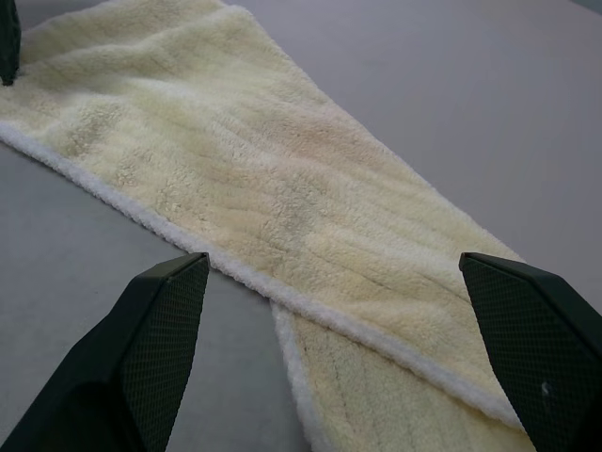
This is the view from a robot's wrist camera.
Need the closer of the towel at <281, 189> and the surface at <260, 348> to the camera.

The surface at <260, 348>

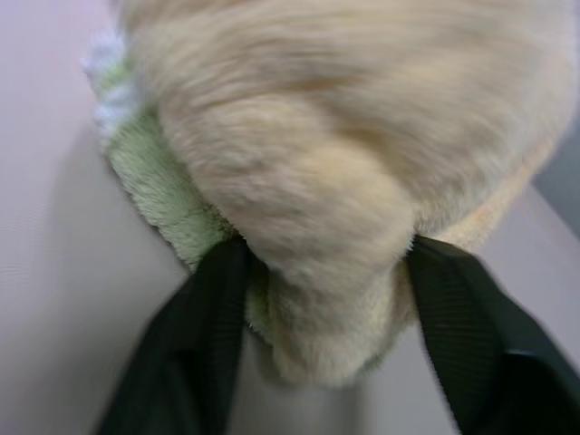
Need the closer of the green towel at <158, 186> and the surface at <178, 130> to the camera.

The surface at <178, 130>

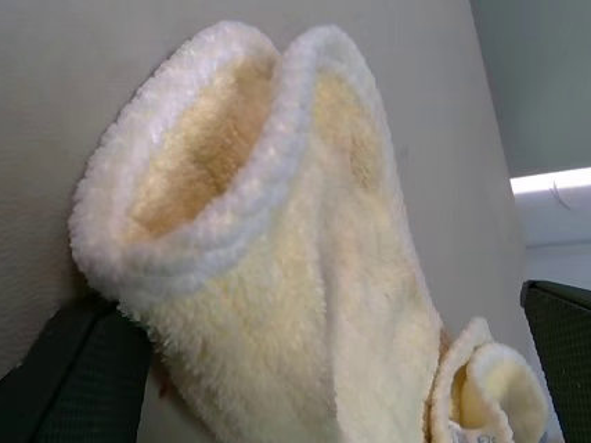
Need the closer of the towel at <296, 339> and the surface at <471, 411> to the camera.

The towel at <296, 339>

